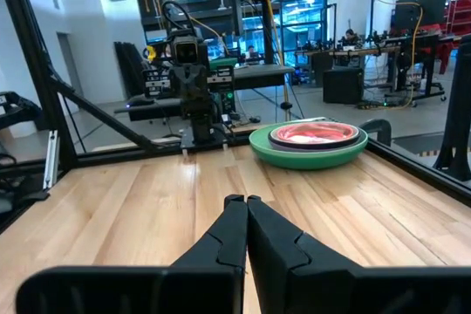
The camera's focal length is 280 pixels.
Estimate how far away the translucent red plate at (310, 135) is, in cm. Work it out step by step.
Real size ≈ 17.8 cm
Edges: (269, 135), (358, 135)
Apparent size = 358 - 269 = 89 px
Depth = focal length * real size / apparent size = 280 * 17.8 / 89 = 56.0 cm
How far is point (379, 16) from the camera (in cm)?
462.8
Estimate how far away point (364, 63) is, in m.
4.802
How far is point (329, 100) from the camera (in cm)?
496.8
